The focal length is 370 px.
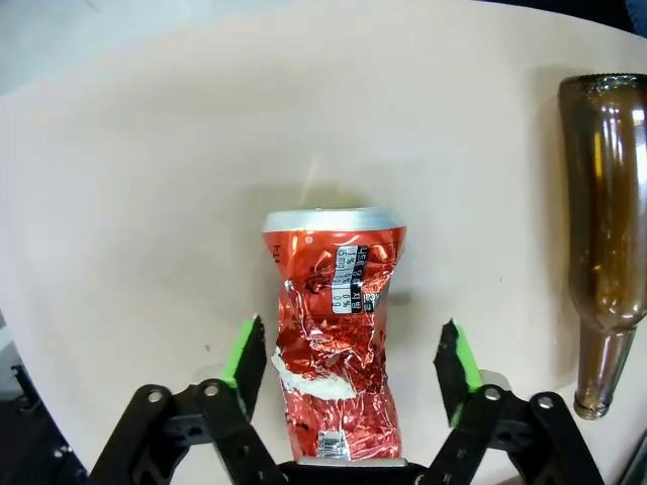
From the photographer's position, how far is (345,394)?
0.414 feet

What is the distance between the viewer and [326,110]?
0.460 feet

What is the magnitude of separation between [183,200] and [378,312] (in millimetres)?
91

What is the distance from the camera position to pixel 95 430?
7.02 inches

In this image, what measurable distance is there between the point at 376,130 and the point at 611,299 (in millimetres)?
131

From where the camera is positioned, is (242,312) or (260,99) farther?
(242,312)

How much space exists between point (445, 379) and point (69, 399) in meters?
0.209

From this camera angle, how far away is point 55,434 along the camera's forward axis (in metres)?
0.180

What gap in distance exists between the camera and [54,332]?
15.8 centimetres

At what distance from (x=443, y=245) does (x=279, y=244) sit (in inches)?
3.27

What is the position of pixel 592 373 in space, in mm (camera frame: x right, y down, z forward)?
(148, 69, 154)

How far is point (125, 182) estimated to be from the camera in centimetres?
14.1

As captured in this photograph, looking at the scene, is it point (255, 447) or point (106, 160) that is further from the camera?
point (106, 160)

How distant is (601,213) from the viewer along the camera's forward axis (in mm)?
123

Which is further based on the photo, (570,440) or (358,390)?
(358,390)

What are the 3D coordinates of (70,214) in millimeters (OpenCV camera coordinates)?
(-118, -16, 143)

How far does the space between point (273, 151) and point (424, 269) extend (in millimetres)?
84

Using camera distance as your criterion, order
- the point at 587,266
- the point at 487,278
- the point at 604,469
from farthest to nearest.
the point at 604,469 → the point at 487,278 → the point at 587,266

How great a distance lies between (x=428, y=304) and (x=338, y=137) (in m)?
0.086

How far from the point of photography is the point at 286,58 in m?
0.133

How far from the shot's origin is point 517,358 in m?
0.181

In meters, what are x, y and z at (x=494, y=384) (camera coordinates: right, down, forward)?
(0.053, 0.042, 0.100)

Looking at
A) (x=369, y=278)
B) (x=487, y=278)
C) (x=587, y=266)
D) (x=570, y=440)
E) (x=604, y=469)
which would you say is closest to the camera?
(x=570, y=440)
